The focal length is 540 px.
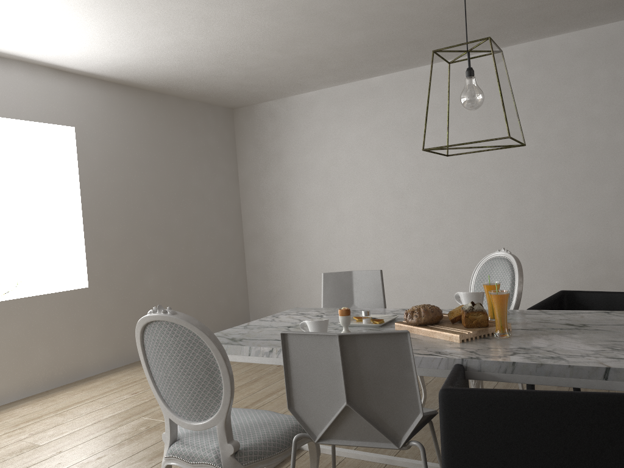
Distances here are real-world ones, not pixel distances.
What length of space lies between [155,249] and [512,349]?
375 cm

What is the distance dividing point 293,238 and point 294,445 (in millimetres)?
4130

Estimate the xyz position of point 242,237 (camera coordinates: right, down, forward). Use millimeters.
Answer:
(-768, 37, 5947)

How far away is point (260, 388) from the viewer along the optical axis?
3.51 metres

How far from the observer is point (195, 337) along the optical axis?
156 cm

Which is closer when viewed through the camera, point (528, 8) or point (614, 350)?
point (614, 350)

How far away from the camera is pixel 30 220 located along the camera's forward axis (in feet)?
14.1

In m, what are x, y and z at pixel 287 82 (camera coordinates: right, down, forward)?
(-0.23, -1.41, 5.02)

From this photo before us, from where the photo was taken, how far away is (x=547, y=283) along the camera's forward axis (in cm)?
440

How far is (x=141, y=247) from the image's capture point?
15.5ft

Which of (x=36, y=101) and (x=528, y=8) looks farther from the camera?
(x=36, y=101)

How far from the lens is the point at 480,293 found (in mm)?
2339

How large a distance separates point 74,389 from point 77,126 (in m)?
2.00

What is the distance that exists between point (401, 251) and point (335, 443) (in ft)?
11.9

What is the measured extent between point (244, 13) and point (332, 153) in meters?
2.17

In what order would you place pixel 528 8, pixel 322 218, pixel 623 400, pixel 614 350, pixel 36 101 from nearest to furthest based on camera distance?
1. pixel 623 400
2. pixel 614 350
3. pixel 528 8
4. pixel 36 101
5. pixel 322 218

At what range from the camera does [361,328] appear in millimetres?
2274

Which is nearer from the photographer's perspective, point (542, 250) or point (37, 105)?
point (37, 105)

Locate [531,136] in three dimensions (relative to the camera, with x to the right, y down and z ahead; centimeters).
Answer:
(179, -79, 441)

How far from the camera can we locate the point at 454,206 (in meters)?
4.76

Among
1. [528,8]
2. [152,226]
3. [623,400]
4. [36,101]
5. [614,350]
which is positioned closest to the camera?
[623,400]

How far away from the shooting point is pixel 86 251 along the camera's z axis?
4.25m

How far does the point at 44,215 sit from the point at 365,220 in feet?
9.24
